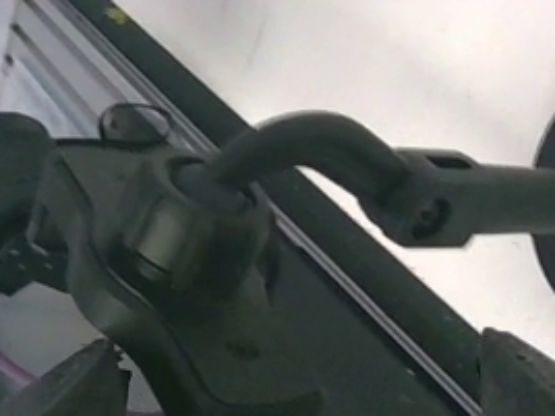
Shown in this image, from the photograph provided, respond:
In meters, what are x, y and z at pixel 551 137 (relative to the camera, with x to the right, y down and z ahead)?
(0.101, -0.026, 0.296)

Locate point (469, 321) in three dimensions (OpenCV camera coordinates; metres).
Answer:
(0.082, 0.049, 0.342)

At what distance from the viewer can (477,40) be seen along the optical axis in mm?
340

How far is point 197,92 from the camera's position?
50.7cm

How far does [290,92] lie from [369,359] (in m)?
0.15

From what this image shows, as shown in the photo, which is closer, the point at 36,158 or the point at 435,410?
the point at 435,410

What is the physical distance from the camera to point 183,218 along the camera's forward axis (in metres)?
0.18

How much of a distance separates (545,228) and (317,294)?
21.2 centimetres

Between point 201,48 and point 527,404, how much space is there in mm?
413

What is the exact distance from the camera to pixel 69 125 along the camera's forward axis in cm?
63.2

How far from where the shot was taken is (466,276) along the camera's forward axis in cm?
34.3

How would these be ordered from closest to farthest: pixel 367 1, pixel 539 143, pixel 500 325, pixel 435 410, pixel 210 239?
1. pixel 210 239
2. pixel 539 143
3. pixel 500 325
4. pixel 435 410
5. pixel 367 1

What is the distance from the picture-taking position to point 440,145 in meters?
0.35

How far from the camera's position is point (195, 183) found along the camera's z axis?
0.594 feet

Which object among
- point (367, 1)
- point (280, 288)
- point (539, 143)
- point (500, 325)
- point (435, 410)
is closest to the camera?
point (539, 143)

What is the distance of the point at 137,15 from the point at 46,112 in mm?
150

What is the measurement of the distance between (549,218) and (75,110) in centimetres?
47.3

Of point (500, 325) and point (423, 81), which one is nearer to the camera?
point (500, 325)

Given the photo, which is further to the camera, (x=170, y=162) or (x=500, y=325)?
(x=500, y=325)

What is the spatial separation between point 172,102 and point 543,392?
1.461ft

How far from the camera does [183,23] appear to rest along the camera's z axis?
0.51 metres

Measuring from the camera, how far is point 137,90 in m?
0.55

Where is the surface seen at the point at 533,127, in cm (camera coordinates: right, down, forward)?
(10.1, -3.2, 31.8)
